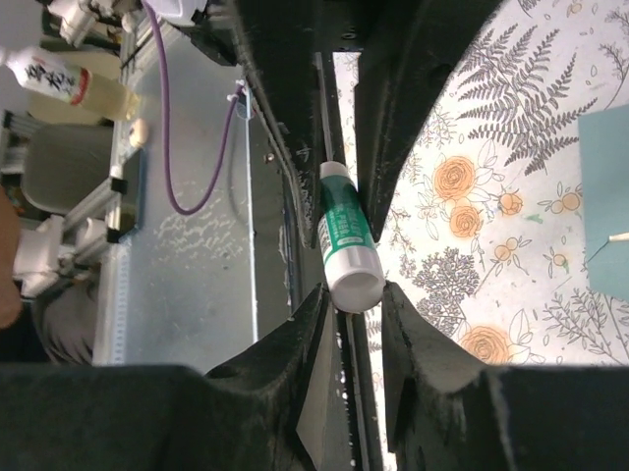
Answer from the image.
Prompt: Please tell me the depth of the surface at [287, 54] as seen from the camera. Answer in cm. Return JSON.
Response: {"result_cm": 10.9}

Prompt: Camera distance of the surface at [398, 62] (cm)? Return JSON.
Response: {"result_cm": 11.6}

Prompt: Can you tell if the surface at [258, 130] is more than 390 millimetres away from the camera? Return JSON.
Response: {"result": true}

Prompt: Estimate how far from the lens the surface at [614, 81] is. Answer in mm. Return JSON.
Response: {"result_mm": 281}

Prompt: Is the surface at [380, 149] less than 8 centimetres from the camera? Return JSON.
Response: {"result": false}

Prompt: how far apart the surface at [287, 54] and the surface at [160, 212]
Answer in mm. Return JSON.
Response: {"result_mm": 668}

